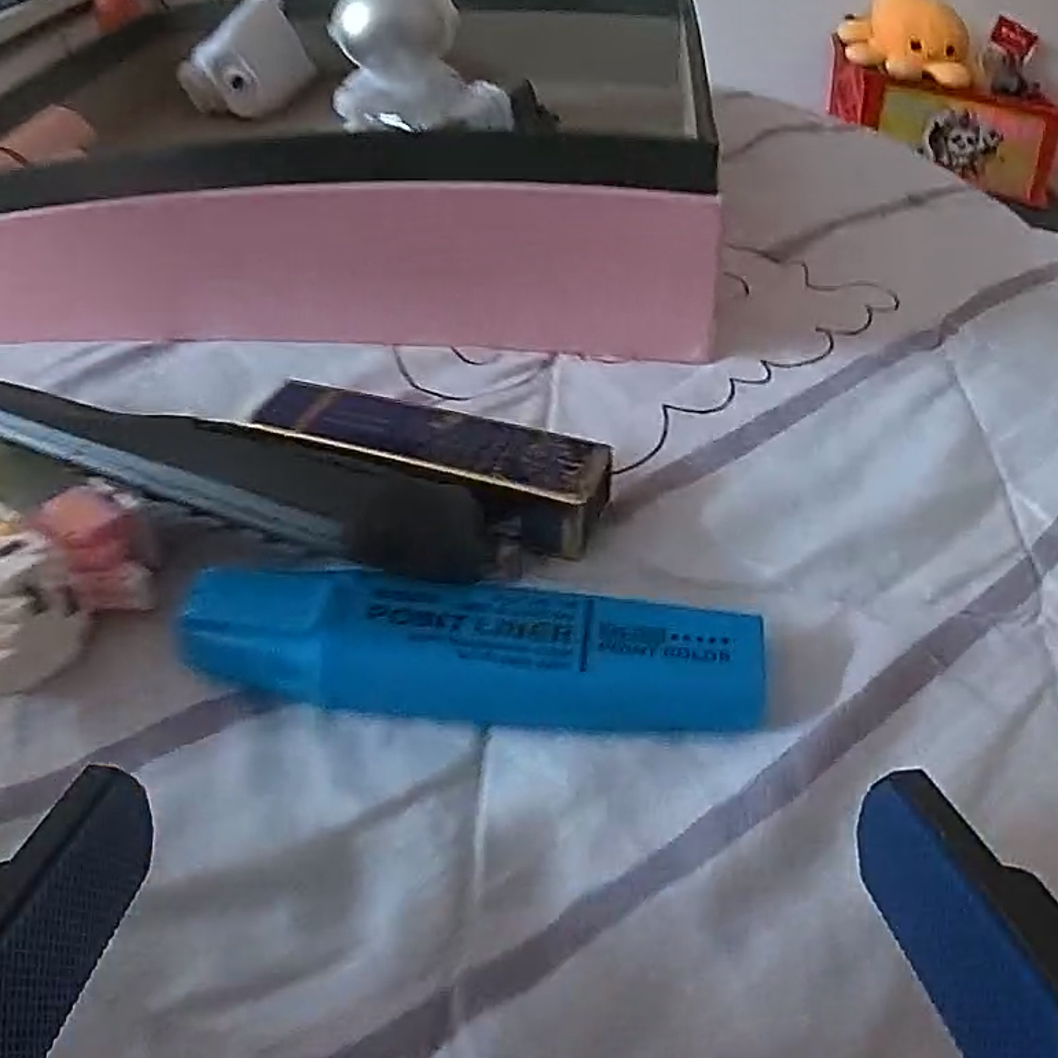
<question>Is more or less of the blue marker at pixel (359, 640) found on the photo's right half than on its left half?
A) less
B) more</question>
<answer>A) less</answer>
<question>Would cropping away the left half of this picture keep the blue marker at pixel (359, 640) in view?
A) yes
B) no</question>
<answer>B) no</answer>
